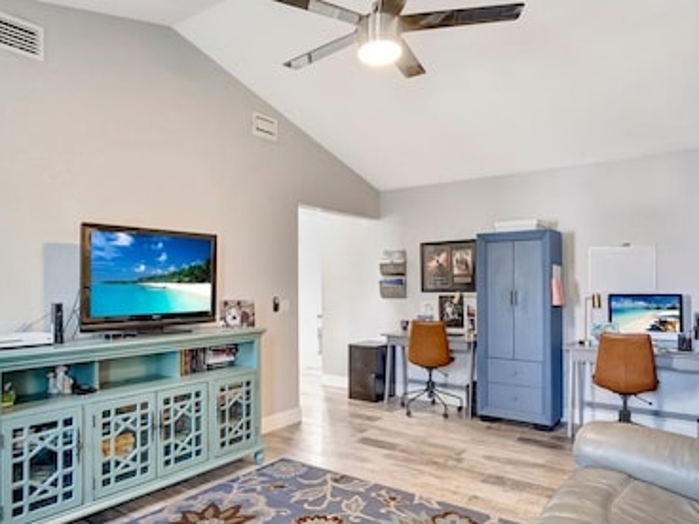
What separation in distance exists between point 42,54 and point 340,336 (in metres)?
4.31

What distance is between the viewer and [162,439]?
2815 mm

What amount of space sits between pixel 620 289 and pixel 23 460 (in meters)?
4.57

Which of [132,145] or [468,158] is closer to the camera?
[132,145]

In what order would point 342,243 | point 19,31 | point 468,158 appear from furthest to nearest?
point 342,243 → point 468,158 → point 19,31

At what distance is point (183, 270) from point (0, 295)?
1.04 m

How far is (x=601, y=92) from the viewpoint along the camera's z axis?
12.3 feet

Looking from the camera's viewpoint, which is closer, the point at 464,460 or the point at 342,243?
the point at 464,460

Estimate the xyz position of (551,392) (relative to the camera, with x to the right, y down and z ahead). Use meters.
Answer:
(1.72, 1.14, 4.37)

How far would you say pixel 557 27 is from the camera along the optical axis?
125 inches

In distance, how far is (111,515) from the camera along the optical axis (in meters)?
2.59

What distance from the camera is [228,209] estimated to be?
391 cm

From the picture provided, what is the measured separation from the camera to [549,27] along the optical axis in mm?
3172

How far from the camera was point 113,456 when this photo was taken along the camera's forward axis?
256 cm

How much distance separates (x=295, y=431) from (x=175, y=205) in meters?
2.12

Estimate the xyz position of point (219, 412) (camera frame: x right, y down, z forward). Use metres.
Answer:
(-0.87, 1.01, 3.20)

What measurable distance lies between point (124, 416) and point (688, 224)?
177 inches

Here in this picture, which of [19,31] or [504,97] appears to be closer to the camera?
[19,31]

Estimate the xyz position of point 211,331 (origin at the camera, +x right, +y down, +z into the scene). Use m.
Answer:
(-0.94, 0.48, 3.31)

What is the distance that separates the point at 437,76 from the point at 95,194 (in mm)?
2489

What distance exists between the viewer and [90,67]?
3045 mm

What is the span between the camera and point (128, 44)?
10.7 ft

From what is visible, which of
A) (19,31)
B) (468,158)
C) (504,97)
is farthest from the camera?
(468,158)
